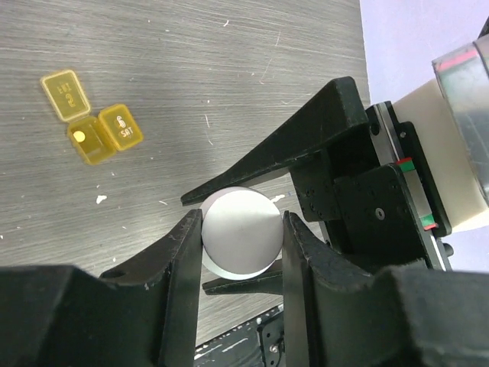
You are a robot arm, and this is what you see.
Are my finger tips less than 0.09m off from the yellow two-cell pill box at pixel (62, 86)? Nope
